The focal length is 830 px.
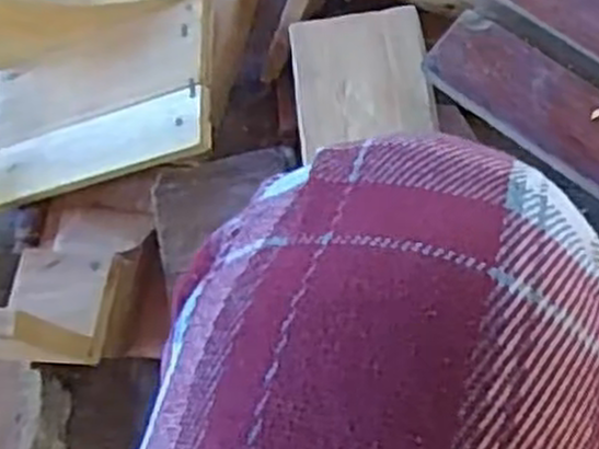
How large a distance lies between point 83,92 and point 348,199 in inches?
23.66

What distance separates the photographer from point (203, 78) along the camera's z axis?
682 millimetres

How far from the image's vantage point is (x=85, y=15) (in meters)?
0.722

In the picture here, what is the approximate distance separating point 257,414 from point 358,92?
50.0cm

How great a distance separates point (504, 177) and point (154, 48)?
0.580 m

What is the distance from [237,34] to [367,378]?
62.2 centimetres

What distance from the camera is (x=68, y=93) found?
2.467ft

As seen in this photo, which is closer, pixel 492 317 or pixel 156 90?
pixel 492 317

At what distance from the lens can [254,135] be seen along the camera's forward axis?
75.7 centimetres

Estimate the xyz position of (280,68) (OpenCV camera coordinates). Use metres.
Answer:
(-0.014, -0.130, 0.709)

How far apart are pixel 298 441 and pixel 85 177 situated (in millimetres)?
551

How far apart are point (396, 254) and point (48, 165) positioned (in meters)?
0.600

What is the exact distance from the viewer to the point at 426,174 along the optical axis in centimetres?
18.7

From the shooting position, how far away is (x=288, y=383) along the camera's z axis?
16.3 cm

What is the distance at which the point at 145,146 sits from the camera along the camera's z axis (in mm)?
667

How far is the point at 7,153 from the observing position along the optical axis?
2.481 ft

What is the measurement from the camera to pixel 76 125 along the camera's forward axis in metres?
0.729

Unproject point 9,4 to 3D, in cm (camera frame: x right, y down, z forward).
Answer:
(-21.8, -17.4, 71.2)

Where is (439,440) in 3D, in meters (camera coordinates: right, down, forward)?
(0.026, 0.039, 0.154)
